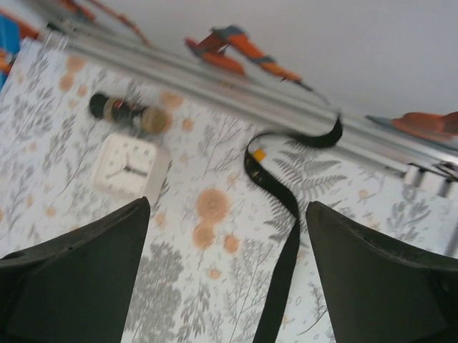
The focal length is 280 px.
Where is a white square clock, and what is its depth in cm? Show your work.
Position in the image: (131, 167)
Edge pixels: (98, 157), (164, 179)
Apparent size = sqrt((164 - 98)**2 + (179 - 157)**2) = 70 px
Actual size ~ 9.5 cm
Distance from the camera = focal length * actual size / apparent size = 280 * 9.5 / 70 = 38.0 cm
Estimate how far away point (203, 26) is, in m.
0.336
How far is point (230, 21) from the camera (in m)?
0.300
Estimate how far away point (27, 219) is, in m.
0.448
